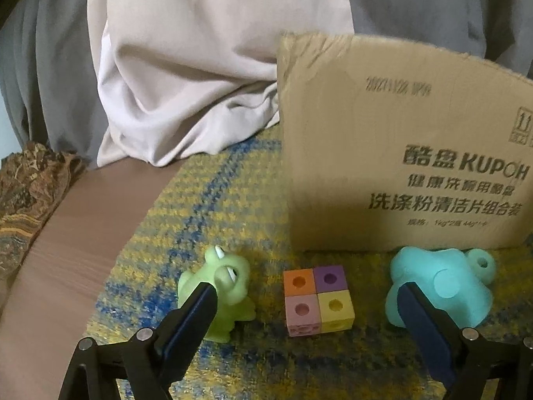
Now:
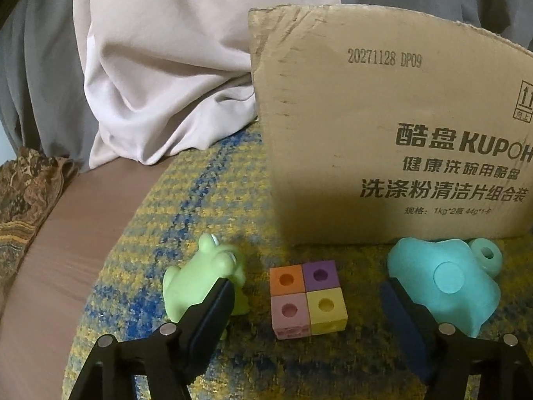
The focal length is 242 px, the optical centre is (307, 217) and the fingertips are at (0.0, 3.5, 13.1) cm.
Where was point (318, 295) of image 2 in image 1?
[328, 296]
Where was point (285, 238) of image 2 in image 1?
[294, 244]
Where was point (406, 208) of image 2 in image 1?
[409, 220]
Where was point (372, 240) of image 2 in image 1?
[376, 248]
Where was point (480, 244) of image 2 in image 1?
[476, 254]
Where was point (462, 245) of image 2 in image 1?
[459, 255]
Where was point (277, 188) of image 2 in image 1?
[291, 198]
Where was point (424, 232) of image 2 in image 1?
[424, 241]
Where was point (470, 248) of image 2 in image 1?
[466, 257]
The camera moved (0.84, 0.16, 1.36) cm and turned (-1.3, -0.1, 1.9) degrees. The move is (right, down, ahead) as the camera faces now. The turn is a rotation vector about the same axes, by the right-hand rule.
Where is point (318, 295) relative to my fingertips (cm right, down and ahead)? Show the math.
Match in image 1: (328, 296)
Lens distortion: too large to triangulate
Depth ~ 12.8 cm
Right of the camera = (x - centre x) * depth / focal length = (318 - 307) * 12.8 / 242 = 0.6 cm
Down from the camera = (y - centre y) * depth / focal length = (295 - 217) * 12.8 / 242 = 4.1 cm
From the fingertips = (right, down, depth) - fingertips = (0.6, 4.1, 12.8) - (0.0, 3.5, 13.1) = (0.6, 0.6, -0.3) cm
Would the fingertips close on that exact spot? yes
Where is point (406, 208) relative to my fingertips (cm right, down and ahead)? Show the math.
Match in image 1: (409, 220)
Lens distortion: small
With the camera's turn undone = (409, 220) rotated by (1.3, 0.1, -1.9) degrees = (409, 211)
Shift in x = 409 - 406 = 3 px, too small to triangulate
Depth ~ 14.1 cm
Right of the camera ~ 6.1 cm
Down from the camera ~ -0.6 cm
From the fingertips = (right, down, depth) - fingertips = (6.1, -0.6, 14.1) - (0.0, 3.5, 13.1) = (6.1, -4.1, 1.0) cm
Would the fingertips close on that exact spot? no
